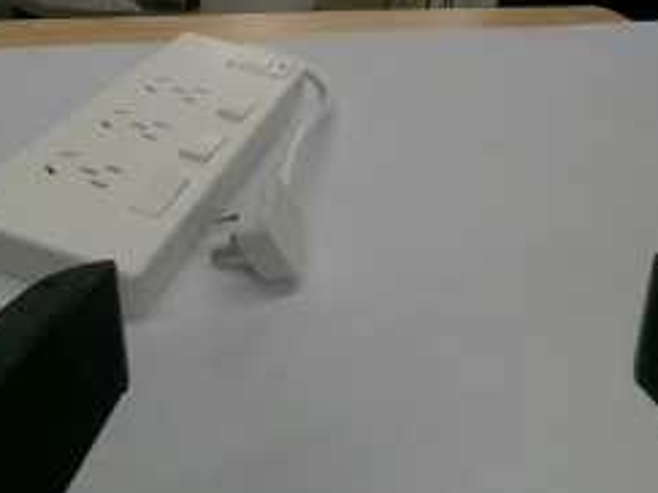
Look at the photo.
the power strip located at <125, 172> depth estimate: 26.4 cm
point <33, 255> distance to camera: 22.8 cm
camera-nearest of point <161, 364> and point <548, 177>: point <161, 364>
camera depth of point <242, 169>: 30.8 cm
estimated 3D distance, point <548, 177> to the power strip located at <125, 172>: 25.2 cm
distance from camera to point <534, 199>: 34.8 cm
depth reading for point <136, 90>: 32.0 cm
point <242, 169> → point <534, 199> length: 17.2 cm
